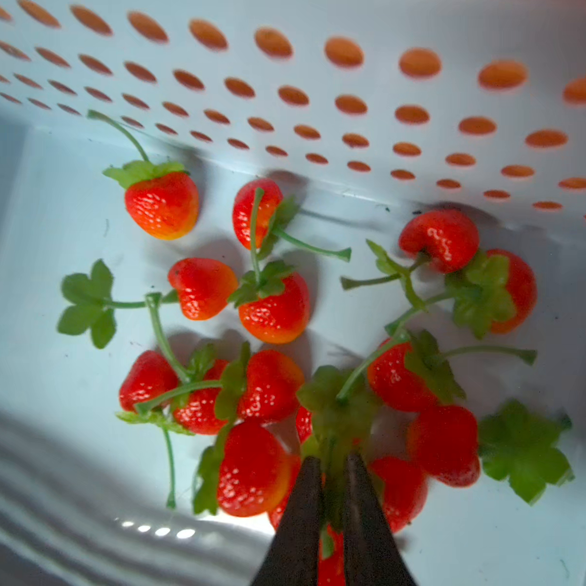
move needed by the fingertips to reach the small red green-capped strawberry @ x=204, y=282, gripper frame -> left 5.1 cm / up 3.3 cm / forward 5.1 cm
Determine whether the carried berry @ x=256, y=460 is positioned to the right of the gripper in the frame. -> no
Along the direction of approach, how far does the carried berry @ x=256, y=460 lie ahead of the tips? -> roughly 1.4 cm
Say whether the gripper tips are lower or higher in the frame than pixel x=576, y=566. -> higher
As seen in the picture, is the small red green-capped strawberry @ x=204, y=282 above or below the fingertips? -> above
